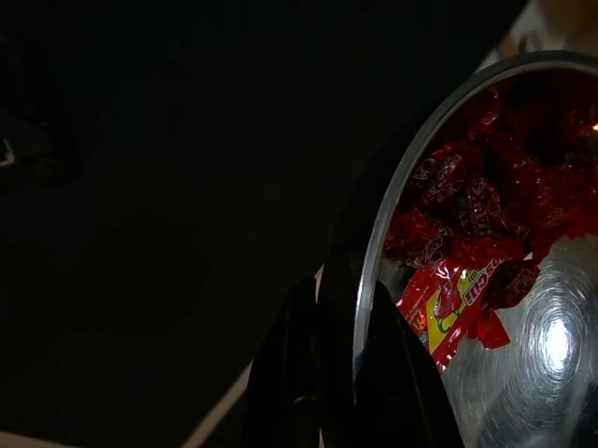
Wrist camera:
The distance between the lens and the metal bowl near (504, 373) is 6.5 in.
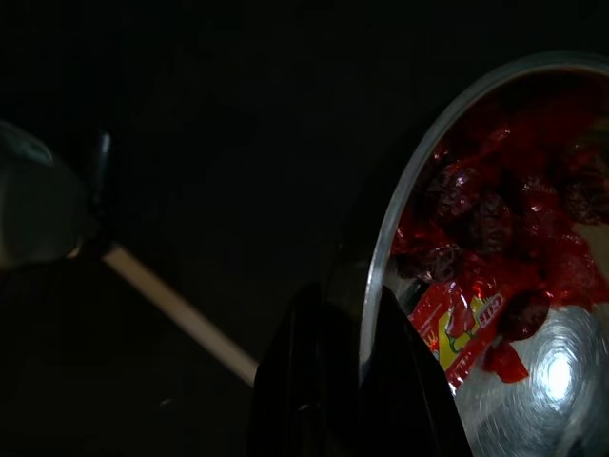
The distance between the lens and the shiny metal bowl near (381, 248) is 3.2 in.
